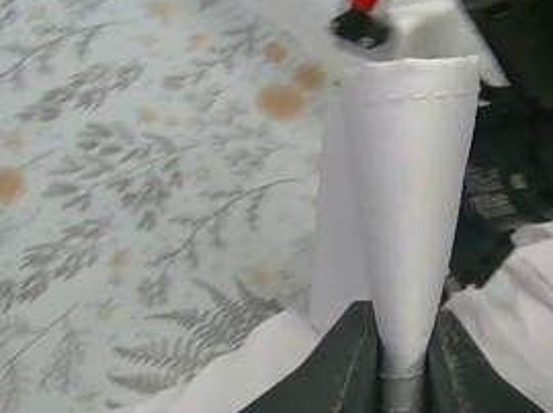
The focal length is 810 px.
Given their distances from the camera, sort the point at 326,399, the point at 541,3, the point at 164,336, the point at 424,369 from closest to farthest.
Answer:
1. the point at 326,399
2. the point at 424,369
3. the point at 541,3
4. the point at 164,336

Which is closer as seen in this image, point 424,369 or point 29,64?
point 424,369

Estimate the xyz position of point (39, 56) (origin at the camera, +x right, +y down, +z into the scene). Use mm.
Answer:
(-183, -119, 674)

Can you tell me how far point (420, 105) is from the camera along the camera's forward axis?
13.9cm

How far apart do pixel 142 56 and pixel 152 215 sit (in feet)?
0.505

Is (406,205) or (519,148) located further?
(519,148)

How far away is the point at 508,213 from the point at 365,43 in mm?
107

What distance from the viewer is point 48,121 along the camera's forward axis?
643 millimetres

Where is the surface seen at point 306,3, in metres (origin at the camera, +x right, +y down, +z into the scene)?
(0.025, -0.158, 0.633)

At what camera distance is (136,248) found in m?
0.594

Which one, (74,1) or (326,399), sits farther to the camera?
(74,1)

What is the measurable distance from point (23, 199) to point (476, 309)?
0.334 metres

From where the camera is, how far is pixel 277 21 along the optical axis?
714 millimetres

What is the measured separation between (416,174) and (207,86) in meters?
0.555

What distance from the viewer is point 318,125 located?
0.677 meters

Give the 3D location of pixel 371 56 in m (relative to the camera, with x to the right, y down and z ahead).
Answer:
(0.047, -0.074, 0.395)

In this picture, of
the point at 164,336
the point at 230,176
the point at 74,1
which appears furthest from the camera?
the point at 74,1

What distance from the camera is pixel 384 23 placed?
1.245ft

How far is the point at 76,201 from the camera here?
609 mm

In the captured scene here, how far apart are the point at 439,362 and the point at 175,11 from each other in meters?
0.650

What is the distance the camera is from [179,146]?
64.7 cm

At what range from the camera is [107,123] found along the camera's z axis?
64.8 cm

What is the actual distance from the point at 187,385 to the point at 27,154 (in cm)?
21.4
